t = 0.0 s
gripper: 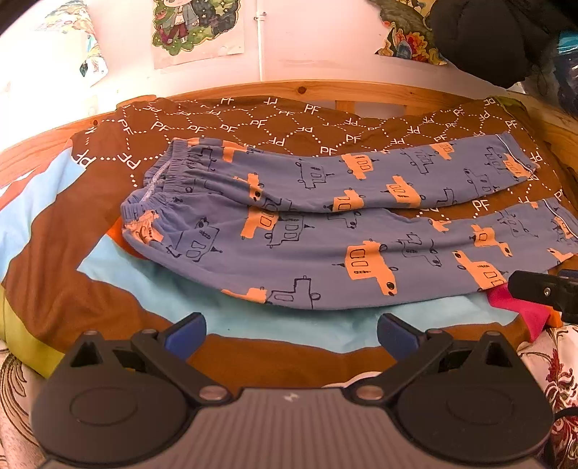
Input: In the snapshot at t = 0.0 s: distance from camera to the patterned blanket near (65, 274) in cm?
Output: 14.7 cm
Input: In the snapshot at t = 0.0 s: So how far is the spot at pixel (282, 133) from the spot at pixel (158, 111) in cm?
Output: 24.9 cm
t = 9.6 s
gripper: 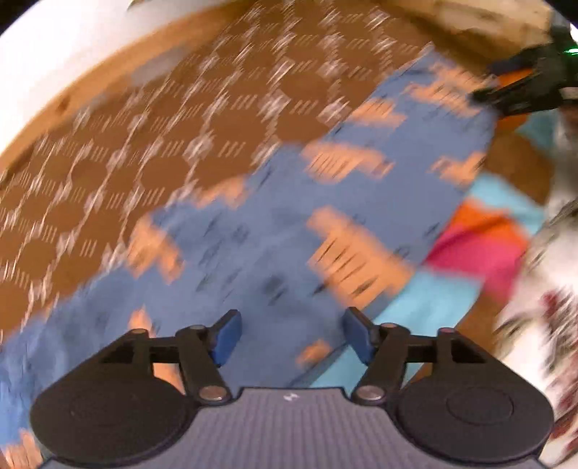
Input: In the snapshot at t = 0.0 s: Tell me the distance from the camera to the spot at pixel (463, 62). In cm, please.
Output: 37.2 cm
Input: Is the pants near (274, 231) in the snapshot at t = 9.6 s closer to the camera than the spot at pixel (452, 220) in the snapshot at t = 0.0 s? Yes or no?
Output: yes
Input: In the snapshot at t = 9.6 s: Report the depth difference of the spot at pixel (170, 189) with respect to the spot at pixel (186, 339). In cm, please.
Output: 15.5 cm
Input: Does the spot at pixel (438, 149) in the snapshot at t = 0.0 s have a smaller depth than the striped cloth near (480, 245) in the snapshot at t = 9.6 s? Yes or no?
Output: no
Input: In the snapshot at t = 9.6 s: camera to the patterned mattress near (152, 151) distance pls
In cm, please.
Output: 27.1 cm
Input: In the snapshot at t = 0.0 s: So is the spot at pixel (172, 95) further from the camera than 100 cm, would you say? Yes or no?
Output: no
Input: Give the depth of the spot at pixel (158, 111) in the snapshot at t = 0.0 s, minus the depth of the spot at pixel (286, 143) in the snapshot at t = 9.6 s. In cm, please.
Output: 13.6 cm
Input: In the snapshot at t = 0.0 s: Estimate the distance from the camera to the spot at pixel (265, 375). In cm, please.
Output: 15.4 cm
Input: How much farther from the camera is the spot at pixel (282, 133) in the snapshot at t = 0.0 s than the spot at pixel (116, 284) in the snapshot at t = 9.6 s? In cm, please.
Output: 31.1 cm
